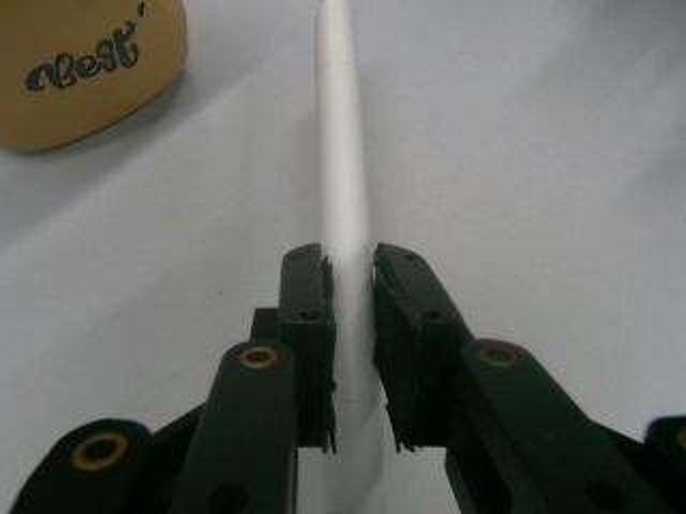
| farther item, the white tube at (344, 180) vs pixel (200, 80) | Pixel (200, 80) |
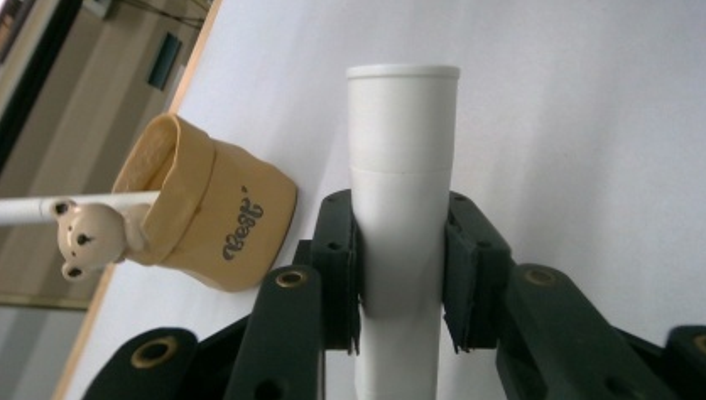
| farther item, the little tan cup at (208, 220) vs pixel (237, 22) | Pixel (237, 22) |
